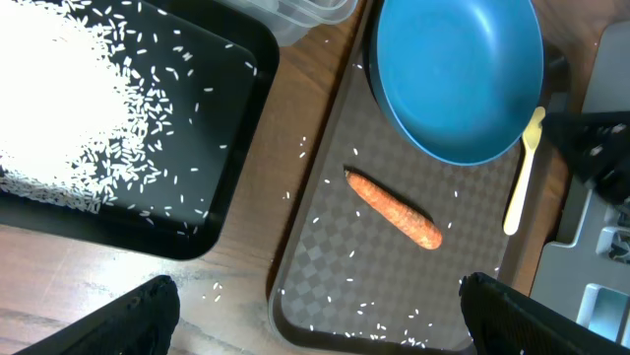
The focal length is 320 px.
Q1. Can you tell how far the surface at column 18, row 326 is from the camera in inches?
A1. about 9.1 inches

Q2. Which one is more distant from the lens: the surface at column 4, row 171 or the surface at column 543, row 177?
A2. the surface at column 543, row 177

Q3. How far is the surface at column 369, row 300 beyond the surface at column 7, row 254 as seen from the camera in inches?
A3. about 4.3 inches

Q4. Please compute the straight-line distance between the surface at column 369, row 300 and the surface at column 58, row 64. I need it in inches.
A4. about 13.2 inches

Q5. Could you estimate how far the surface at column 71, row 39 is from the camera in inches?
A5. about 9.0 inches

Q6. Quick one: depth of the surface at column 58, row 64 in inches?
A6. about 8.9 inches

